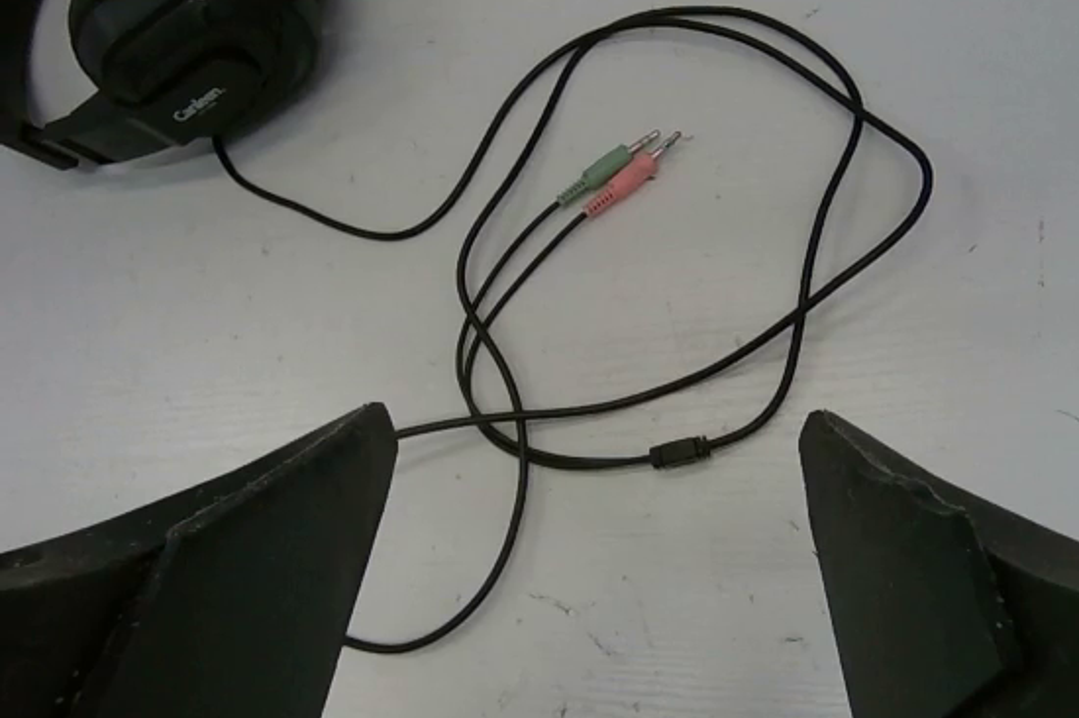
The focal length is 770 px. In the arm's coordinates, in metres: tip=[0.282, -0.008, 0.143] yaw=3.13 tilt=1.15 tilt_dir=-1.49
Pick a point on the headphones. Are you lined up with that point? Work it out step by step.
Headphones: pixel (199, 22)
Where the gripper would land if lowered vertically: (679, 482)
Gap right in the picture: about -0.169 m
Gap up in the picture: about 0.162 m
Picture right, in the arm's axes = (cos(yaw), sin(yaw)) = (cos(3.13), sin(3.13)) = (-1.000, 0.012)
Picture up, in the arm's axes = (-sin(yaw), cos(yaw)) = (-0.012, -1.000)
Move = gap right * picture right + gap up * picture up = -0.169 * (-1.000, 0.012) + 0.162 * (-0.012, -1.000) = (0.167, -0.164) m
New position = tip + move = (0.282, -0.008) + (0.167, -0.164) = (0.449, -0.172) m
Distance to move = sqrt(0.167^2 + (-0.164)^2) = 0.234 m
Lined up (within 0.02 m)? 0.234 >= 0.02, so no
